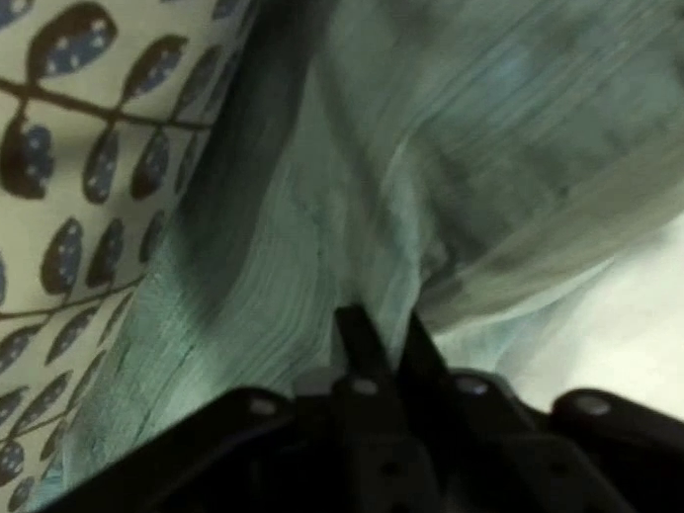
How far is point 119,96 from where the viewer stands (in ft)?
0.438

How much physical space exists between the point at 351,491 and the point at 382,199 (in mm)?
81

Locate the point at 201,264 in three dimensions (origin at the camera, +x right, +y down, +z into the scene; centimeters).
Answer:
(-3.7, 0.2, 18.8)

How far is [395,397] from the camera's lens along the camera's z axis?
126mm

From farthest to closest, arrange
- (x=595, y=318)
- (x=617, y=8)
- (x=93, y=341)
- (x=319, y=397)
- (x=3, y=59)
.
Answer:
(x=595, y=318) > (x=93, y=341) > (x=617, y=8) > (x=319, y=397) > (x=3, y=59)

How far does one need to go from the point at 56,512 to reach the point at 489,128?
11.4cm

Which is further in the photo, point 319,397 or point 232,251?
point 232,251

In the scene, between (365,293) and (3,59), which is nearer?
(3,59)

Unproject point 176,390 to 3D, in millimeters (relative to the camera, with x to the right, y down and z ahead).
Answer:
(-44, 36, 188)

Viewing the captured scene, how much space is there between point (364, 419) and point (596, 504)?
0.115 feet

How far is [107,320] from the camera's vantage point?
0.178 m

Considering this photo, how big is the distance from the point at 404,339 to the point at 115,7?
0.085 m

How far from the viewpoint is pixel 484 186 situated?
0.528 ft

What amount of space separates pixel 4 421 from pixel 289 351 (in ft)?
0.222

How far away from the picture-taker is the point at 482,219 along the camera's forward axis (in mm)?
162

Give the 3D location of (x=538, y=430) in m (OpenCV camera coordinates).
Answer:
(0.031, 0.028, 0.121)

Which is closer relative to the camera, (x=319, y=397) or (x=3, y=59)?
(x=3, y=59)

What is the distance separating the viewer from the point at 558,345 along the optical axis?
0.841 ft

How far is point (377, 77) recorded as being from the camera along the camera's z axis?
6.57 inches

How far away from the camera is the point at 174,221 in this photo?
19.3 cm

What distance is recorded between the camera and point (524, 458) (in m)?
0.103

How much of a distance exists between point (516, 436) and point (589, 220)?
2.67 inches

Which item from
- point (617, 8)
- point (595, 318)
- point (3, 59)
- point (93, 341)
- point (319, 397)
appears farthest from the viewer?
point (595, 318)
